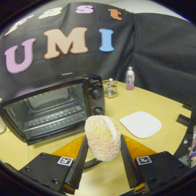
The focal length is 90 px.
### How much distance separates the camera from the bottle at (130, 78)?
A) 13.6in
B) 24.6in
B) 24.6in

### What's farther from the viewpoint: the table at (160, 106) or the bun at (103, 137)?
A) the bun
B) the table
B) the table

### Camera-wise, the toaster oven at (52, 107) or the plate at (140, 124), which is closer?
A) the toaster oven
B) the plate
B) the plate

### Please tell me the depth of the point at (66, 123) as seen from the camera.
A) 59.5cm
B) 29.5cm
B) 29.5cm

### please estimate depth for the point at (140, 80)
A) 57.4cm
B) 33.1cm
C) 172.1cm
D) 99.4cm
D) 99.4cm

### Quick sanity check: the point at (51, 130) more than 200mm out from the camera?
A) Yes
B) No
A) Yes

